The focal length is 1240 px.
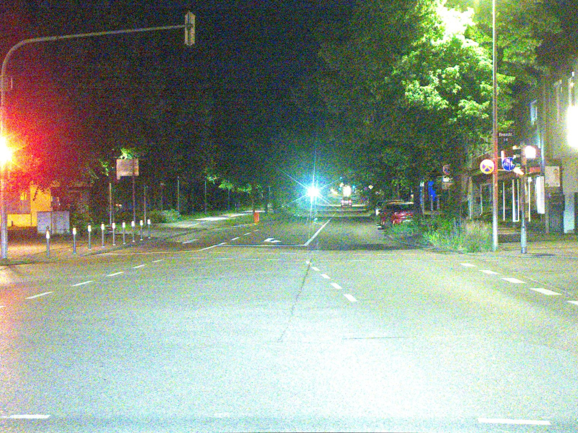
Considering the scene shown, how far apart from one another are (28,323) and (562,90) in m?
39.2

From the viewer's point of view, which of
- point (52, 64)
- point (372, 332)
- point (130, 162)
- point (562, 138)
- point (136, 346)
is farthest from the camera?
point (52, 64)

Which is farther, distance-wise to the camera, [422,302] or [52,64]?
[52,64]

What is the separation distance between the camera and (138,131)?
60195 millimetres

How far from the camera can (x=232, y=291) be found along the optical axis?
2072 cm

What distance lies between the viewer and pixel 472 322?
1561 centimetres

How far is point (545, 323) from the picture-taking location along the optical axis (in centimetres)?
1557

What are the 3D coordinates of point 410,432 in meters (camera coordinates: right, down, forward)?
(0.80, 1.40, 8.08)

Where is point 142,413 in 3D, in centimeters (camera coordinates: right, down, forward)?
(-104, 139, 883)

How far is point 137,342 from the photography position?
43.0ft

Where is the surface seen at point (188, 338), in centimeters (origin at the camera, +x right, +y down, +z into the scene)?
(-110, 132, 1348)

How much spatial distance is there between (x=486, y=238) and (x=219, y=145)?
3605 cm

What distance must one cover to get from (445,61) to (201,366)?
2894 cm

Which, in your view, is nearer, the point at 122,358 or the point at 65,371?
the point at 65,371

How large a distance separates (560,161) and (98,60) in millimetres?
22249

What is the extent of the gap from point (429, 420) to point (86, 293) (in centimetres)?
1223

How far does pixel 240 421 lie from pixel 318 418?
1.85 ft

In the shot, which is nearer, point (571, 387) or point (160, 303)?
point (571, 387)

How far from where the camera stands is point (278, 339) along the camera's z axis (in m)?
13.5

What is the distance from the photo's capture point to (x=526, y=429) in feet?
27.2

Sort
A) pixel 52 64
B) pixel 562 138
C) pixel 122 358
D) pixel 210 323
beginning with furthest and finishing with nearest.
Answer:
pixel 52 64 > pixel 562 138 > pixel 210 323 > pixel 122 358

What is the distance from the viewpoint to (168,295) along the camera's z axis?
19611 millimetres

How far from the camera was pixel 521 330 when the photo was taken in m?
14.6
